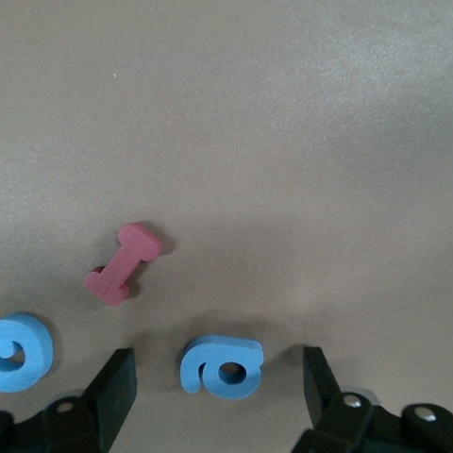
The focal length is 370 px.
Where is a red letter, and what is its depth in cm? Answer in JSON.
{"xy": [125, 265], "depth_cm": 14.2}
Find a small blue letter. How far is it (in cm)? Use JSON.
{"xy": [222, 365], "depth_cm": 15.5}
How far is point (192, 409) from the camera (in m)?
0.16
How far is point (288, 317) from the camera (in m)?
0.15
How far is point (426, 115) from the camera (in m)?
0.14
